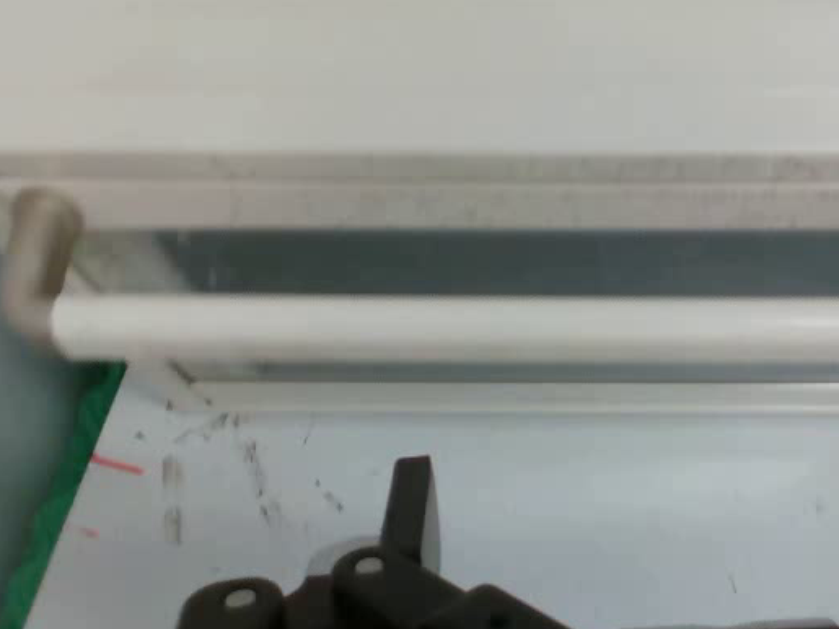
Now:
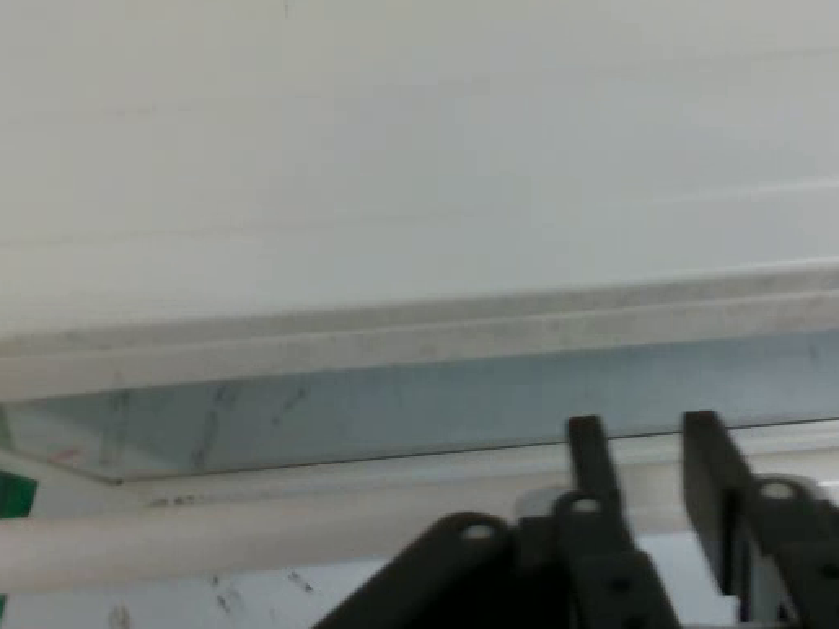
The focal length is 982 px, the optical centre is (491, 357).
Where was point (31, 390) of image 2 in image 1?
[166, 220]
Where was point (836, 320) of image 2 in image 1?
[788, 217]
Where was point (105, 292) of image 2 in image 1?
[236, 134]
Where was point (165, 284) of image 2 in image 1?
[281, 132]
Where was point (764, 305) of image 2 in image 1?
[730, 194]
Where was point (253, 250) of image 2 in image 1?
[348, 114]
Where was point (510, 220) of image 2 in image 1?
[541, 108]
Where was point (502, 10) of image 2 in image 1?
out of view
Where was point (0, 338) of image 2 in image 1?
[156, 162]
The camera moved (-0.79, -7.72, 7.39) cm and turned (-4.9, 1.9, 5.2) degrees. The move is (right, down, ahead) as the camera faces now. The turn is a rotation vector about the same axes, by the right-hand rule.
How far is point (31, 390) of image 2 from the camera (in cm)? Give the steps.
Match in image 1: (166, 220)
Lens distortion: small
With the camera's turn undone = (166, 220) rotated by (4.9, -1.9, -5.2) degrees = (109, 164)
Parallax in y = 164 - 390 = -226 px
Pixels from centre = 164 - 357 = -193 px
Depth = (focal length * move down - pixels from centre * move ahead) / parallax = (982 * (-7.72) - (-193) * 7.39) / (-226) = (-7581.04 - (-1426.27)) / (-226) = -6154.77 / (-226) = 27.2 cm
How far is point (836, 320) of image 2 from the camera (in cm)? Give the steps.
Match in image 1: (788, 217)
Lens distortion: small
With the camera's turn undone = (788, 217) rotated by (4.9, -1.9, -5.2) degrees = (740, 107)
Parallax in y = 107 - 320 = -213 px
Pixels from centre = 107 - 357 = -250 px
Depth = (focal length * move down - pixels from centre * move ahead) / parallax = (982 * (-7.72) - (-250) * 7.39) / (-213) = (-7581.04 - (-1847.5)) / (-213) = -5733.54 / (-213) = 26.9 cm
